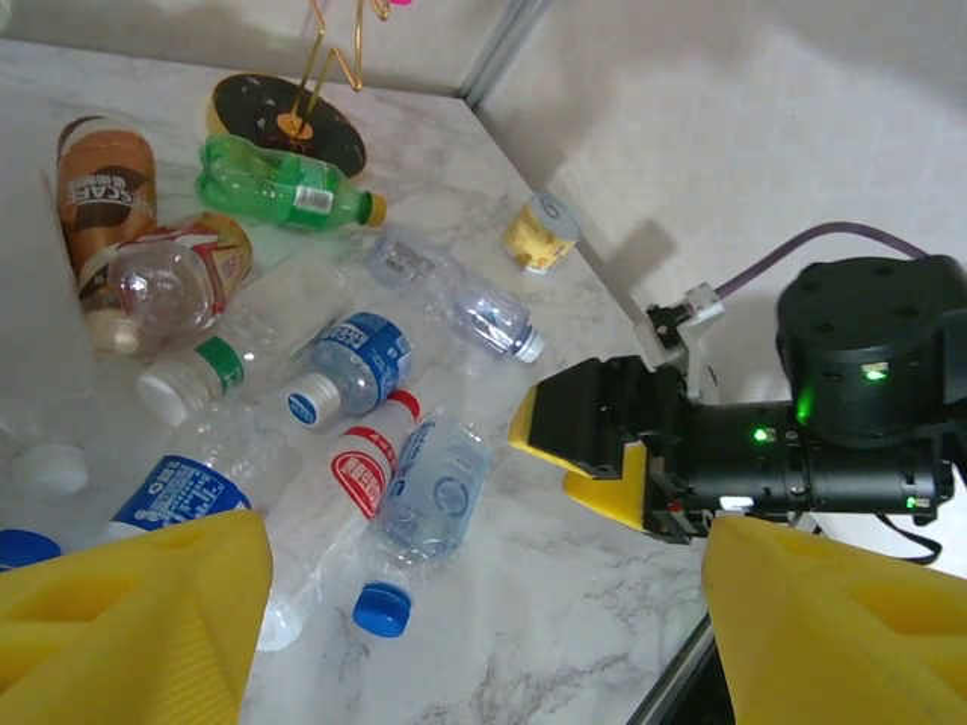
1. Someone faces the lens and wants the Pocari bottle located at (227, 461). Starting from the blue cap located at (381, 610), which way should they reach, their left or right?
right
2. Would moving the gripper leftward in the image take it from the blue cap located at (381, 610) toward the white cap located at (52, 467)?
yes
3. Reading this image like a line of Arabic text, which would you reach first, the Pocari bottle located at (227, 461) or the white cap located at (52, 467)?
the Pocari bottle
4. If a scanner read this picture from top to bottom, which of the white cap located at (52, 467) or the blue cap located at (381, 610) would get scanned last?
the blue cap
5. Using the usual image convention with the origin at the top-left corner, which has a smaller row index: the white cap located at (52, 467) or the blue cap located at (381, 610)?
the white cap
